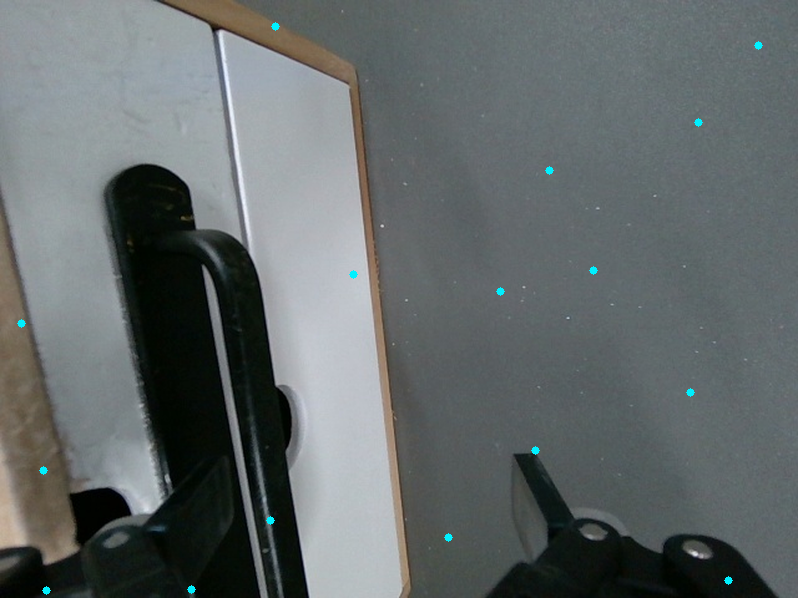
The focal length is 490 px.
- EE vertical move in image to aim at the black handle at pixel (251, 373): Up
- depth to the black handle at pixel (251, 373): 0.145 meters
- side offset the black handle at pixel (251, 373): Left: 0.035 meters
